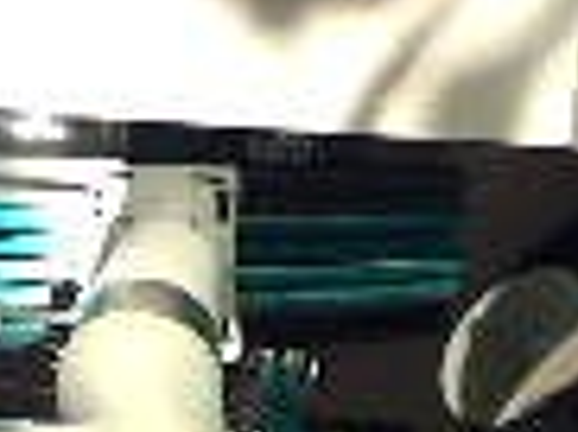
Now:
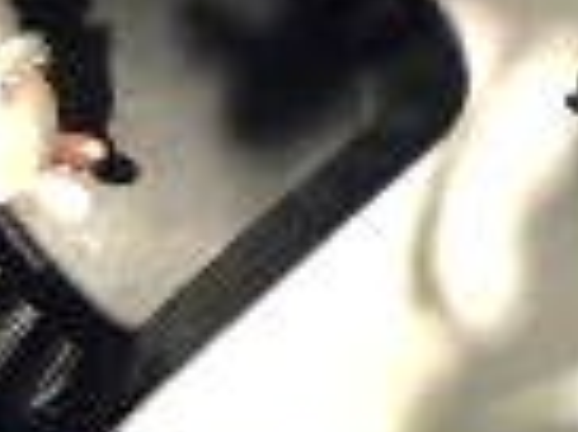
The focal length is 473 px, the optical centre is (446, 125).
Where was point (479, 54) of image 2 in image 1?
out of view
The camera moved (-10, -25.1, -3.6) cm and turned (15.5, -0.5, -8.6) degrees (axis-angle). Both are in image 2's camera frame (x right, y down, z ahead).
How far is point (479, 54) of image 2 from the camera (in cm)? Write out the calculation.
In image 1: out of view, so can't triangulate
Depth: about 43.6 cm
